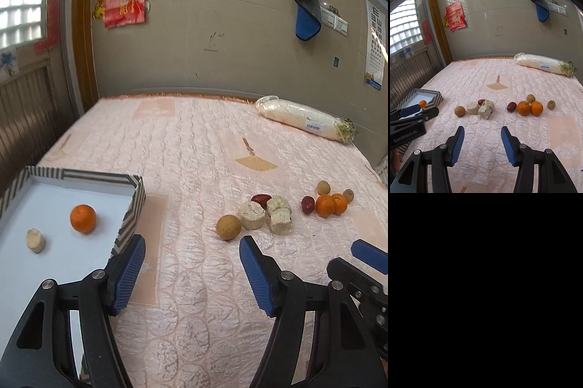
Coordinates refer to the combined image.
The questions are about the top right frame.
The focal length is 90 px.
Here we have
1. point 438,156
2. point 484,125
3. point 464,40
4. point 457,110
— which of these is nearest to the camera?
point 438,156

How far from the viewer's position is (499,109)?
0.758 ft

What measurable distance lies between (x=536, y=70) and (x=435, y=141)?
46.5cm

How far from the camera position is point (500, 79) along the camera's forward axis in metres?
0.348

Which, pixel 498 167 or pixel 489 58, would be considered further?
pixel 489 58

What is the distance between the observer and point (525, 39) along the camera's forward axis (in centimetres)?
55.4

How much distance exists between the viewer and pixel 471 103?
0.779 feet

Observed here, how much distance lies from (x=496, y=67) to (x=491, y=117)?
307 millimetres

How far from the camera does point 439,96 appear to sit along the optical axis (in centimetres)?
28.5

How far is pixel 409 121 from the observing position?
0.282 feet

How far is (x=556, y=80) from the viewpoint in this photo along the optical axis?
0.985ft

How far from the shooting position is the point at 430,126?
0.212 meters

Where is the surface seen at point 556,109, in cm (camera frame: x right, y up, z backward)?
(19.5, -2.9, -19.9)

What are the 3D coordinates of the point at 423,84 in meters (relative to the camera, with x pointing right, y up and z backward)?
(-0.478, 0.107, -0.583)

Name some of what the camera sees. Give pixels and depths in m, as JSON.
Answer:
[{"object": "wrapped white radish", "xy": [544, 64], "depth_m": 0.339}, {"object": "brown round fruit", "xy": [459, 111], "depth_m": 0.219}]

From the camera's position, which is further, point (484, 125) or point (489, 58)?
point (489, 58)

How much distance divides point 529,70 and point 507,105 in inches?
10.47

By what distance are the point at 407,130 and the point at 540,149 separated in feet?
0.713
